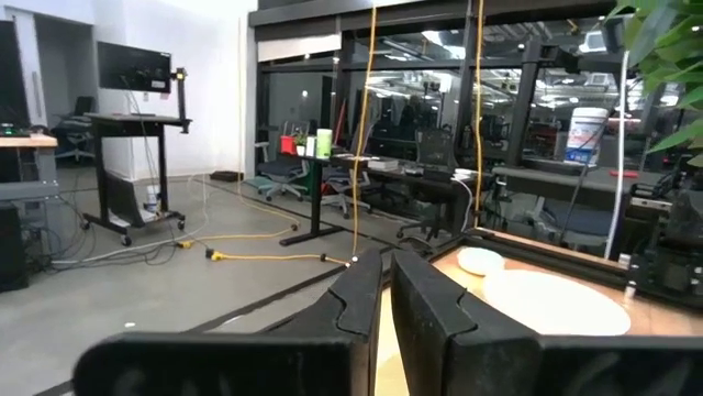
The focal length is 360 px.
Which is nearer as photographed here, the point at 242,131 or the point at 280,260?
the point at 280,260

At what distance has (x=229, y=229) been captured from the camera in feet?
10.744

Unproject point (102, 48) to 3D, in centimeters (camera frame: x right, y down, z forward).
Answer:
(-167.3, -101.5, 233.2)

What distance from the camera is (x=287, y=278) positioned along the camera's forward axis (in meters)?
2.448

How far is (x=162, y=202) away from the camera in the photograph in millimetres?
3146

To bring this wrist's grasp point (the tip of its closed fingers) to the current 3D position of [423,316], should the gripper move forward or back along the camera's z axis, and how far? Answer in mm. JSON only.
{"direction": "back", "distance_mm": 36}

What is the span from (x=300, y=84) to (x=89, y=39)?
2.427m

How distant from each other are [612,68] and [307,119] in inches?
154.07

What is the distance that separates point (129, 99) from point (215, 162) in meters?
1.839

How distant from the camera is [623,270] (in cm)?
69.8

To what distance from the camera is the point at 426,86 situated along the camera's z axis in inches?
151.05

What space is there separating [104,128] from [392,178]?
2.064 m

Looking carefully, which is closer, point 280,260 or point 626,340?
point 626,340

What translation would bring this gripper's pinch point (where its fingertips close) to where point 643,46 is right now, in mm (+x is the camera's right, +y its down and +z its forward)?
(178, -120, 120)

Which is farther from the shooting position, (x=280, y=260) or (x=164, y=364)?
(x=280, y=260)

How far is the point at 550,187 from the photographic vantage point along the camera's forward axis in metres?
1.002

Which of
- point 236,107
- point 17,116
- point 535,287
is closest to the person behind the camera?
point 535,287

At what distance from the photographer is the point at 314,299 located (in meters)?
2.211

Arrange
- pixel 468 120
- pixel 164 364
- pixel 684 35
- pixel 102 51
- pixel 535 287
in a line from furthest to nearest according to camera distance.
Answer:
1. pixel 468 120
2. pixel 102 51
3. pixel 535 287
4. pixel 684 35
5. pixel 164 364

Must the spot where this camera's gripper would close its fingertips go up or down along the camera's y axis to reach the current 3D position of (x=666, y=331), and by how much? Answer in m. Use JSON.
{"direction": "down", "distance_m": 0.164}

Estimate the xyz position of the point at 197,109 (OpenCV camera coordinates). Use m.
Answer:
(-2.008, -1.178, 4.508)

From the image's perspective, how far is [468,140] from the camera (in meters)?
3.553

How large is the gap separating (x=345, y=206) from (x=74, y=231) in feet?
8.274

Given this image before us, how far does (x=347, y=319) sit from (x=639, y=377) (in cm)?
4.1

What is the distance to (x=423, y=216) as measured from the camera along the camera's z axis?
12.581ft

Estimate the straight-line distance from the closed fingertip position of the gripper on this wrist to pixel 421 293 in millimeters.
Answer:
35

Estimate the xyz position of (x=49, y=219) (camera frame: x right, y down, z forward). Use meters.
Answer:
(-2.060, 0.118, 2.375)
